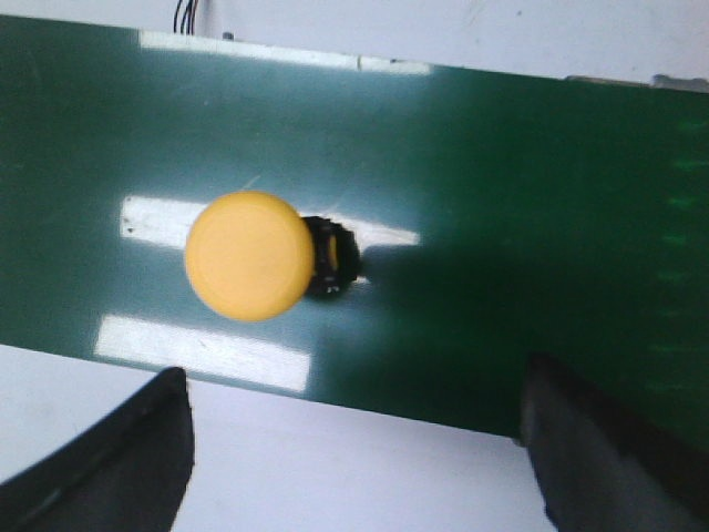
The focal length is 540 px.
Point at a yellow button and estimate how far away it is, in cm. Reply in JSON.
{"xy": [248, 256], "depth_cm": 13.5}
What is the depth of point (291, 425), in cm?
30.0
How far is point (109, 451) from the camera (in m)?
0.081
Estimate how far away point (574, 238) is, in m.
0.218
